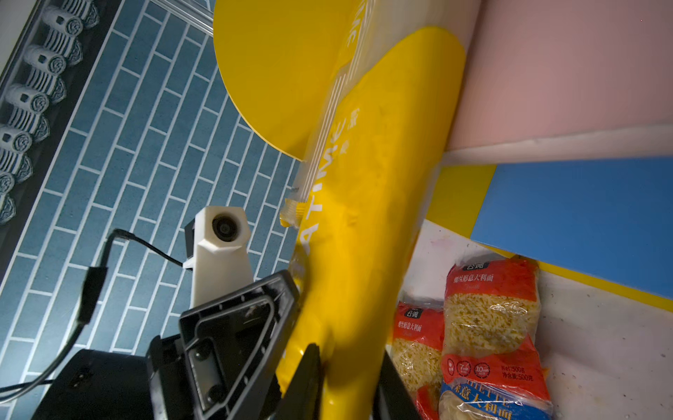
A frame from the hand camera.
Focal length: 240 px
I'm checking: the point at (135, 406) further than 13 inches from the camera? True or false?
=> False
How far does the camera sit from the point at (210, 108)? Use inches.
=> Around 22.8 inches
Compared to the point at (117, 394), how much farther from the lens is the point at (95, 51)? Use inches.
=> Around 13.9 inches
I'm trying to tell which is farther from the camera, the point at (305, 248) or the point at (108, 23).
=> The point at (108, 23)
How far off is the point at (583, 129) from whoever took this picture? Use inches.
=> Around 2.0 inches
